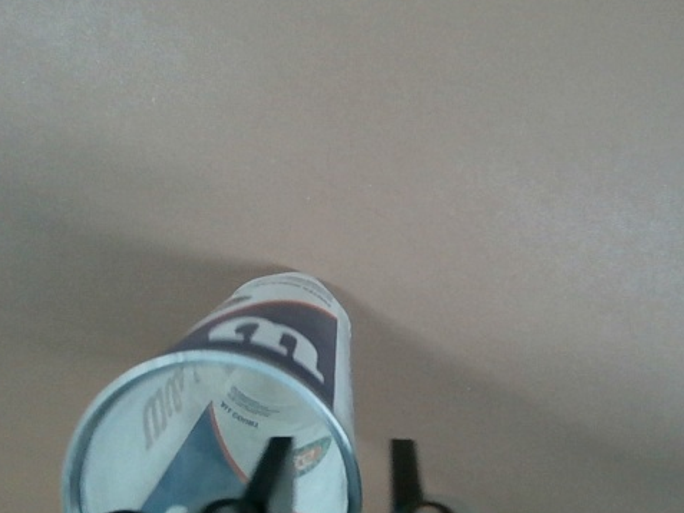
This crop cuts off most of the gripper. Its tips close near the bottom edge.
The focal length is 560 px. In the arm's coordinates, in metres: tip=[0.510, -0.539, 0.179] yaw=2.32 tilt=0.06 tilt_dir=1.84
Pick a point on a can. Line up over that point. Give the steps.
Can: at (168, 442)
Where the gripper would land: (341, 492)
Error right in the image ≈ -0.059 m
Error up in the image ≈ 0.006 m
Image right, in the arm's axes = (cos(yaw), sin(yaw)) = (cos(2.32), sin(2.32)) = (-0.681, 0.732)
Image up, in the arm's axes = (-sin(yaw), cos(yaw)) = (-0.732, -0.681)
Move = error right · image right + error up · image up = -0.059 · (-0.681, 0.732) + 0.006 · (-0.732, -0.681) = (0.036, -0.047) m
Target = tip + move = (0.510, -0.539) + (0.036, -0.047) = (0.546, -0.586) m
Length of the move = √(0.036² + (-0.047)²) = 0.059 m
Lined up before the move (within 0.02 m)? 0.059 ≥ 0.02, so no
